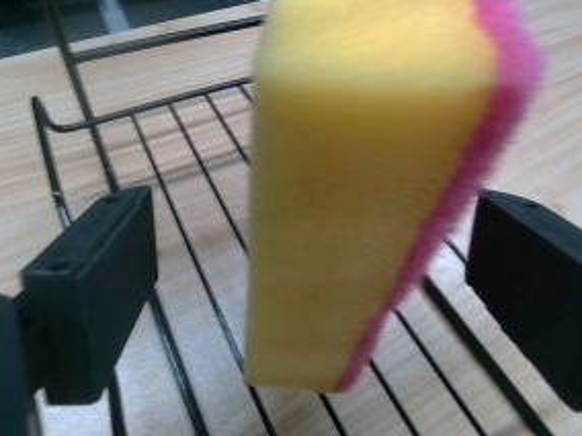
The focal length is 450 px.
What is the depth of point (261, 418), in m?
0.155
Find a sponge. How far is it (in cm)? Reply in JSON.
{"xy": [396, 72], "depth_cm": 4.6}
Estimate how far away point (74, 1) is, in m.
1.557
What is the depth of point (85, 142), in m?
0.234
